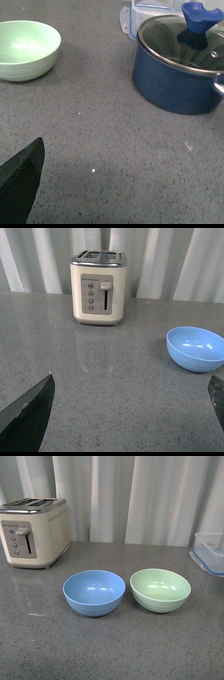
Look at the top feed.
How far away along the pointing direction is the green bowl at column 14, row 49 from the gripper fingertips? 12.7 in
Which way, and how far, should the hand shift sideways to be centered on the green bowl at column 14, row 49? left: 7.5 in
